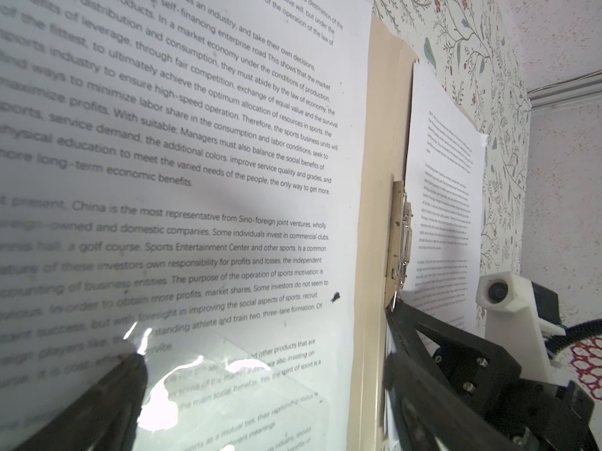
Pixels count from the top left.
Prompt: If you measured from the camera, would pixel (259, 53) or pixel (25, 379) be closer?
Response: pixel (25, 379)

Prompt: Is pixel (64, 24) nearer the camera than pixel (540, 230) is? Return a boolean.
Response: true

Prompt: Depth comparison between pixel (384, 275) and pixel (136, 347): which is farther?
Response: pixel (384, 275)

Prompt: How much is the distance from pixel (64, 24) to pixel (136, 347)?
Response: approximately 10.4 cm

Prompt: At what distance from the camera does pixel (451, 123) appear?
Response: approximately 30.1 cm

